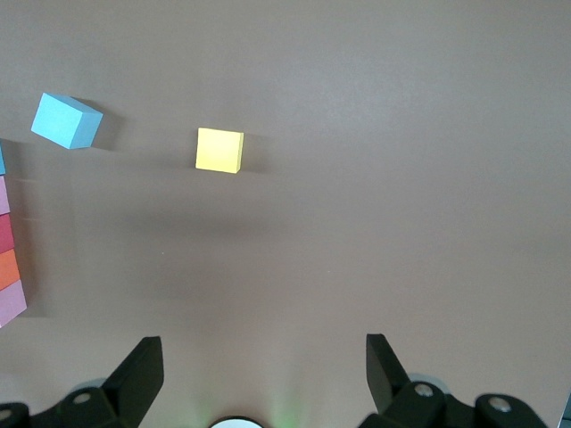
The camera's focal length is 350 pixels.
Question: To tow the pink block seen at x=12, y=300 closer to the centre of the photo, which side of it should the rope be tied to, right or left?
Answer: right

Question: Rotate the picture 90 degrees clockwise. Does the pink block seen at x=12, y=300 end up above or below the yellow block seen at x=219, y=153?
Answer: above

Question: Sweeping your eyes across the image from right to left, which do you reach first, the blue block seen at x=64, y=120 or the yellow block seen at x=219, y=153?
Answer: the yellow block

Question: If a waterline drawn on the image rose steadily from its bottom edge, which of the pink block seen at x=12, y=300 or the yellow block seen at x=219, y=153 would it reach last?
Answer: the yellow block

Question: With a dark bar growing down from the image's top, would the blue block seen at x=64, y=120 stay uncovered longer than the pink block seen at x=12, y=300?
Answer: no

